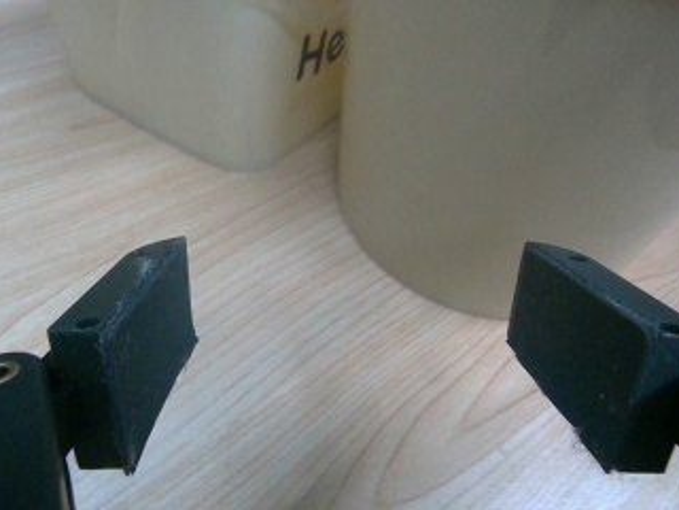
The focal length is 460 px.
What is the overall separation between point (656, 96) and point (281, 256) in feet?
0.435

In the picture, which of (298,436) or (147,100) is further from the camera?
(147,100)

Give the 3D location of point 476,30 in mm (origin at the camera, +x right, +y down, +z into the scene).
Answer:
(34, -56, 117)

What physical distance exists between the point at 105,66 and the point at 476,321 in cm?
21.1

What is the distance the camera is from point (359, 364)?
6.55 inches

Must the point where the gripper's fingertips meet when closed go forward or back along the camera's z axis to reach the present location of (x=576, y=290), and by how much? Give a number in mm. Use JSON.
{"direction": "back", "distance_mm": 31}

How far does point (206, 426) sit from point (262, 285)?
0.188ft

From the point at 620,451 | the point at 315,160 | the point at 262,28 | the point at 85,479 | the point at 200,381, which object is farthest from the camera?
the point at 315,160

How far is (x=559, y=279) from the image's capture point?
87mm

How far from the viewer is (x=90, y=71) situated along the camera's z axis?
0.230 m

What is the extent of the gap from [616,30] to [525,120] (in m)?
0.028

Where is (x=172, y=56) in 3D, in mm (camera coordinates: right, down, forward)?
(-72, -85, 193)

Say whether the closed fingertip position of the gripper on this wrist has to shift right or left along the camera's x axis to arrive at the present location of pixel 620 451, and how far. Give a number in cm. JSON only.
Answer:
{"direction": "right", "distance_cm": 4.1}

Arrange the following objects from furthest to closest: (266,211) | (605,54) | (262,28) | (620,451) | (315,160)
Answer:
(315,160), (266,211), (262,28), (605,54), (620,451)

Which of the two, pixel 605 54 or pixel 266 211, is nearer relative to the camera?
pixel 605 54

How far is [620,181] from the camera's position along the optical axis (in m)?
0.133

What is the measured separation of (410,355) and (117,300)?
121 mm

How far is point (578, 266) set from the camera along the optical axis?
0.087 meters

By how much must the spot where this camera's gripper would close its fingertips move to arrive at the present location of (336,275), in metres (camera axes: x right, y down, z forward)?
(-0.004, 0.001, 0.076)

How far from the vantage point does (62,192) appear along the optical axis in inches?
7.86

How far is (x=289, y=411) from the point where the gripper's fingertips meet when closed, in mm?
62

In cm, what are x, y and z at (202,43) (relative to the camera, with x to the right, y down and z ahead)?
(-5.5, -8.5, 18.1)

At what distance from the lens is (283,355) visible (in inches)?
6.47

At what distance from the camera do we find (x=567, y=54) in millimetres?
110

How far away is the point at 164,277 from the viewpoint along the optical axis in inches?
3.31

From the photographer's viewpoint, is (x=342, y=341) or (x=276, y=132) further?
(x=276, y=132)
